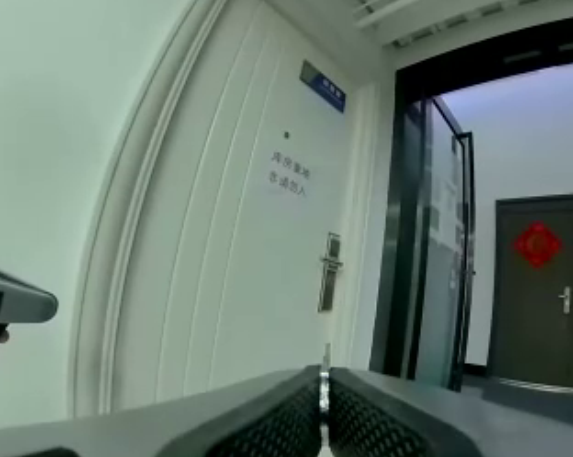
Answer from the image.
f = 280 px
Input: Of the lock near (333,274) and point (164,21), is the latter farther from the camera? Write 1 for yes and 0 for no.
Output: 0
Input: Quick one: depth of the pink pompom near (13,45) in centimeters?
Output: not in the image
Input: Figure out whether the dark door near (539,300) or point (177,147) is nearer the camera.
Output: point (177,147)
